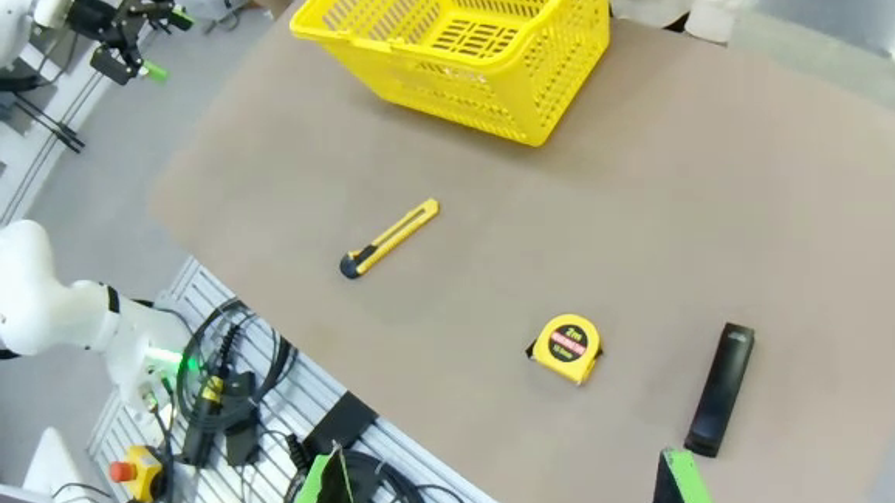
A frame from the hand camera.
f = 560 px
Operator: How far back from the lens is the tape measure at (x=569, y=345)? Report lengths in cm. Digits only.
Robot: 53.4
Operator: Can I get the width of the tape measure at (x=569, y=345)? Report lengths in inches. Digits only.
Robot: 2.3
